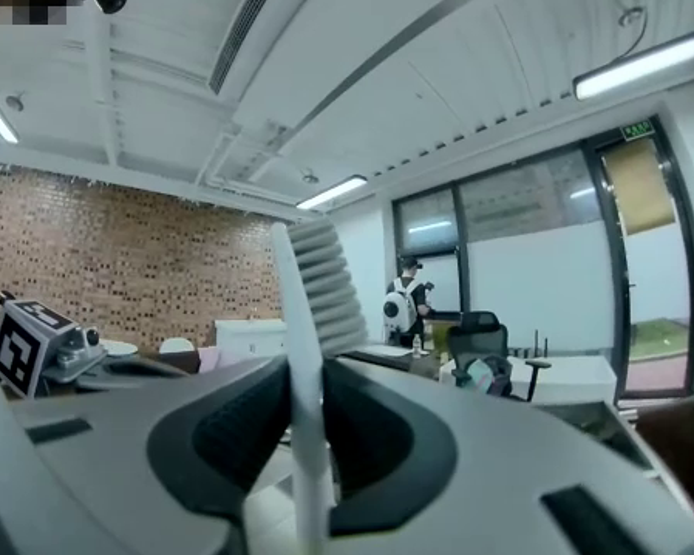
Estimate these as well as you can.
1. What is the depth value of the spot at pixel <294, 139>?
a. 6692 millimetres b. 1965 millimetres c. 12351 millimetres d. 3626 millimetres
b.
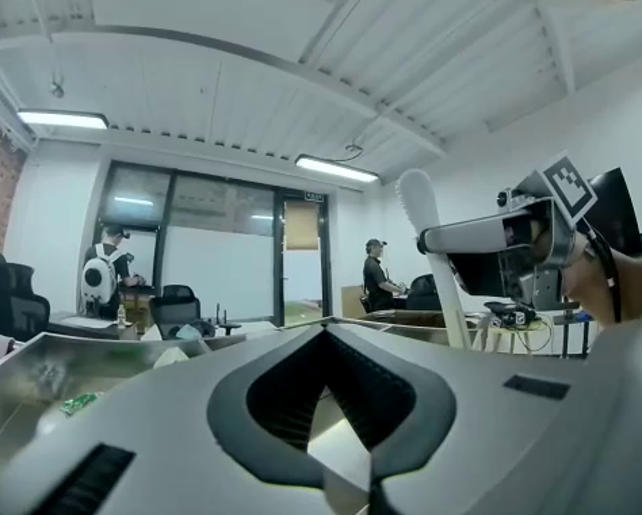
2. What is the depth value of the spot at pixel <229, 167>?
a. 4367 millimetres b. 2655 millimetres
b.
